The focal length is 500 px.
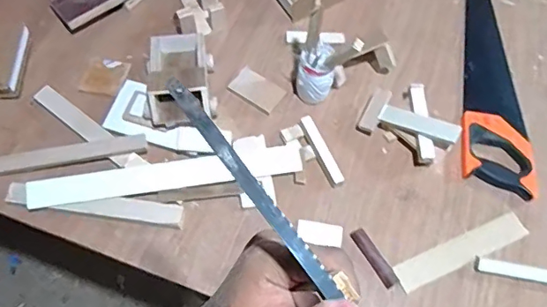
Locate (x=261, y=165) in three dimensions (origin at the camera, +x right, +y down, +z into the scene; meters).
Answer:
(-0.019, 0.019, 0.804)

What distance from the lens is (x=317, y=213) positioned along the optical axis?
795 mm

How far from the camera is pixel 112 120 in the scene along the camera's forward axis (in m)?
0.835

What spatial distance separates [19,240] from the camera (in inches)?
56.24

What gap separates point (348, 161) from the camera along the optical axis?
838 mm

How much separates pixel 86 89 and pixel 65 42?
11.0cm

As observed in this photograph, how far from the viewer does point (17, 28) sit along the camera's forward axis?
0.872 m

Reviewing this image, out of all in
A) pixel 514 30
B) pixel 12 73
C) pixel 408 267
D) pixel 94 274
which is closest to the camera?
pixel 408 267

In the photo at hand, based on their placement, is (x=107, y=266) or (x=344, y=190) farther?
(x=107, y=266)

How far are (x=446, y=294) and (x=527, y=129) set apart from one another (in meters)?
0.329

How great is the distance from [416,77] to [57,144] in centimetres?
64.3

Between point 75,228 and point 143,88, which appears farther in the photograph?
point 143,88

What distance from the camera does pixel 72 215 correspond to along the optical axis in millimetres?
766

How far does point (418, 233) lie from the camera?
79.0 centimetres

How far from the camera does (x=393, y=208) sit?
805mm

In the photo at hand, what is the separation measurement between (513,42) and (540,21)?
0.087m

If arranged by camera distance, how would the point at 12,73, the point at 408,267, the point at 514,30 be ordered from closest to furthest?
the point at 408,267 < the point at 12,73 < the point at 514,30

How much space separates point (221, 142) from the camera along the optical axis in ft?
0.858

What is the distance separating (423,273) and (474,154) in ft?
0.725

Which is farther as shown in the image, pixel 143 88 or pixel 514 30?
pixel 514 30

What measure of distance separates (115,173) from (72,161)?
0.079 m

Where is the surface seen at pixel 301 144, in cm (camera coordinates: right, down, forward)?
(4.7, -1.6, 84.5)

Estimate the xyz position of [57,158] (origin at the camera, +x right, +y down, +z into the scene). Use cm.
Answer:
(-34.9, 0.8, 80.7)
